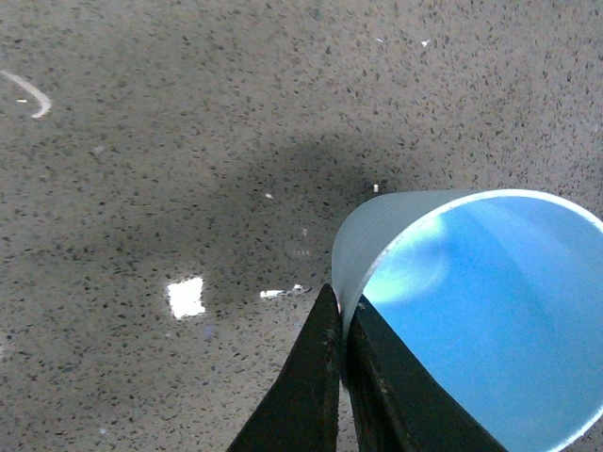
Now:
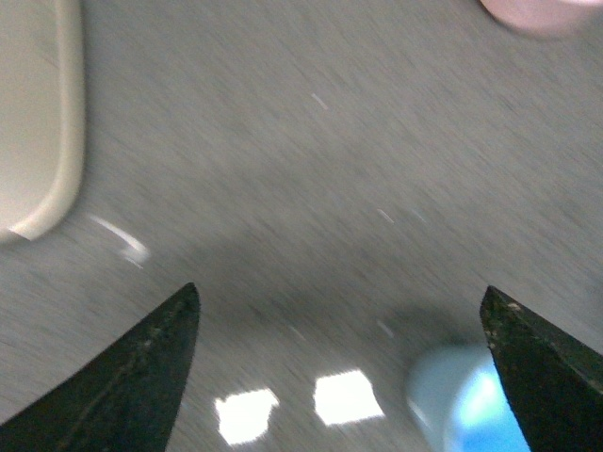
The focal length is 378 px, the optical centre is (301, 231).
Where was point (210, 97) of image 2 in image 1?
out of view
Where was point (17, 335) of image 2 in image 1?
out of view
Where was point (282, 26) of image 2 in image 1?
out of view
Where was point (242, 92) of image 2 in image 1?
out of view
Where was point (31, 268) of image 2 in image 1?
out of view
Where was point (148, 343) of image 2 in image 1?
on the gripper
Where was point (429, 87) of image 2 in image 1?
out of view
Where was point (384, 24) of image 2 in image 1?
out of view
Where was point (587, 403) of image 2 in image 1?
on the gripper
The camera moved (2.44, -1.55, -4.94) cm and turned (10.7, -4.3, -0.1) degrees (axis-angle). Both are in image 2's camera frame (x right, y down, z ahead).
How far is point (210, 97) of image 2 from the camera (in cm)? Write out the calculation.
Same point in image 1: out of view, so can't triangulate
Depth by eye ≈ 24.2 cm
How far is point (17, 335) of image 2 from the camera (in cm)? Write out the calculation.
Same point in image 1: out of view, so can't triangulate
Depth by eye ≈ 21.3 cm
